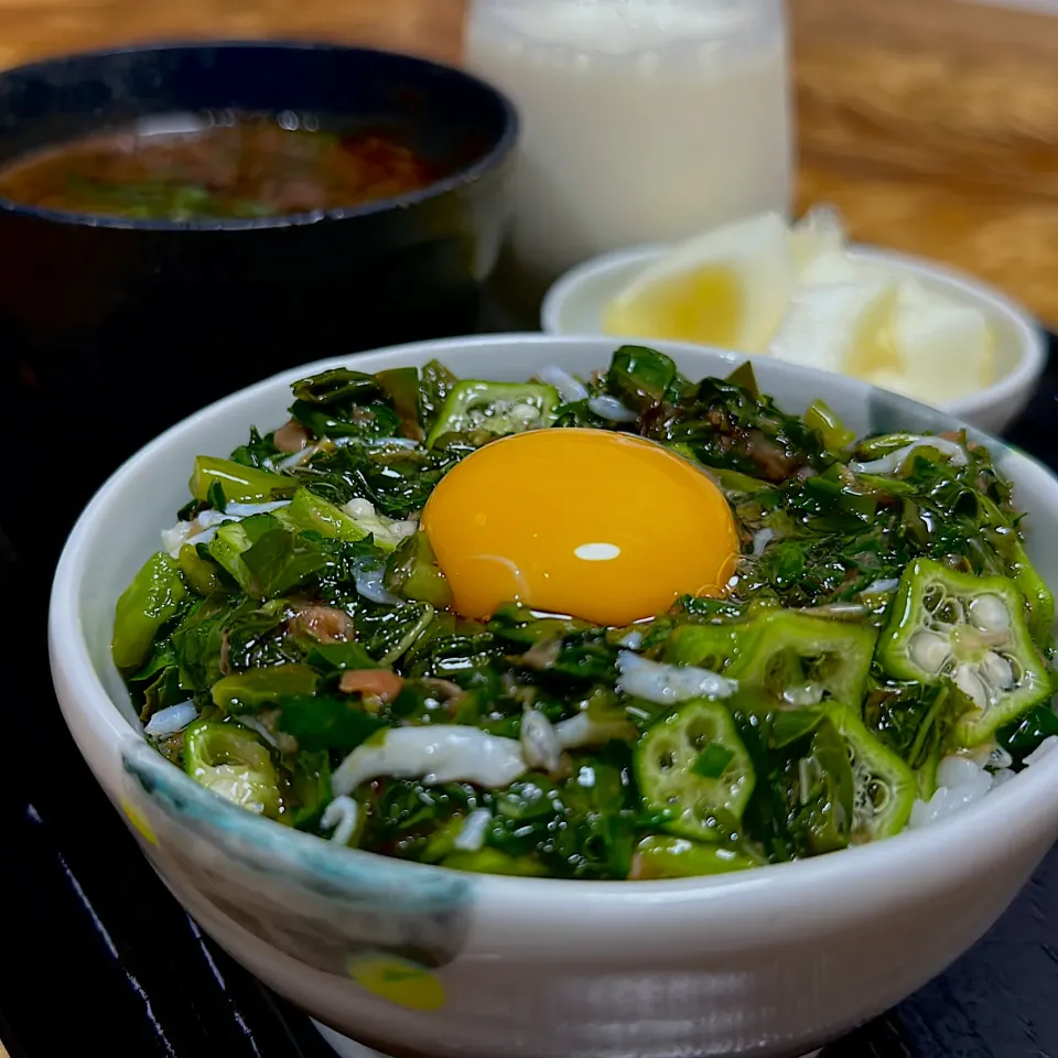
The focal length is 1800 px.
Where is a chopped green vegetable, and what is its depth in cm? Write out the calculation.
Pixel: (807, 658)
Edges: (738, 658), (871, 658)
Apparent span = 871 - 738 = 133 px
Physical span ≈ 1.6 cm
Depth = focal length * physical span / apparent span = 1800 * 1.6 / 133 = 21.7 cm
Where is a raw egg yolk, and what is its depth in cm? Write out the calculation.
Pixel: (579, 528)
Edges: (422, 521), (735, 532)
Apparent span = sqrt((735 - 422)^2 + (532 - 521)^2) = 313 px
Physical span ≈ 4.0 cm
Depth = focal length * physical span / apparent span = 1800 * 4.0 / 313 = 23.0 cm
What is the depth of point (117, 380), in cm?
30.1
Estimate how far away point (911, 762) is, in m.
0.208
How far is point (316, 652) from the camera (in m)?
0.211
